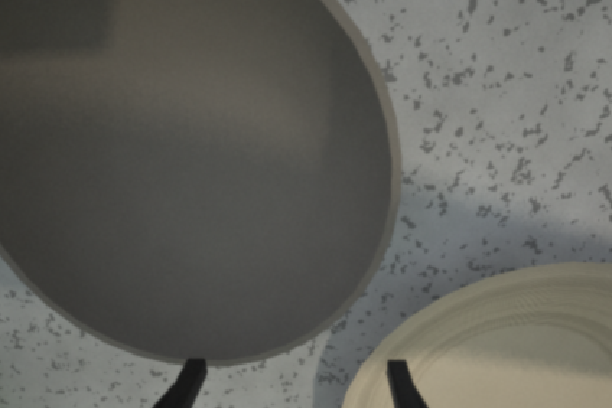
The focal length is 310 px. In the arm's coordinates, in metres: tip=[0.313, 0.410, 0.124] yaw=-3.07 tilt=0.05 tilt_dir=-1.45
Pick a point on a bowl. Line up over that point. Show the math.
Bowl: pixel (176, 149)
Where the gripper would land: (305, 292)
Offset right in the image ≈ -0.052 m
Offset up in the image ≈ 0.070 m
Image right, in the arm's axes = (cos(yaw), sin(yaw)) = (cos(-3.07), sin(-3.07)) = (-0.997, -0.072)
Image up, in the arm's axes = (-sin(yaw), cos(yaw)) = (0.072, -0.997)
Move = offset right · image right + offset up · image up = -0.052 · (-0.997, -0.072) + 0.070 · (0.072, -0.997) = (0.057, -0.066) m
Target = tip + move = (0.313, 0.410) + (0.057, -0.066) = (0.370, 0.344) m
Length of the move = √(0.057² + (-0.066)²) = 0.087 m
Already lined up (within 0.02 m)? 0.087 ≥ 0.02, so no
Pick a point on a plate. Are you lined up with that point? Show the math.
Plate: pixel (537, 392)
Where the gripper would land: (305, 292)
Offset right in the image ≈ 0.125 m
Offset up in the image ≈ -0.059 m
Image right, in the arm's axes = (cos(yaw), sin(yaw)) = (cos(-3.07), sin(-3.07)) = (-0.997, -0.072)
Image up, in the arm's axes = (-sin(yaw), cos(yaw)) = (0.072, -0.997)
Move = offset right · image right + offset up · image up = 0.125 · (-0.997, -0.072) + (-0.059) · (0.072, -0.997) = (-0.129, 0.050) m
Target = tip + move = (0.313, 0.410) + (-0.129, 0.050) = (0.184, 0.460) m
Length of the move = √((-0.129)² + 0.050²) = 0.138 m
Lined up (within 0.02 m)? 0.138 ≥ 0.02, so no
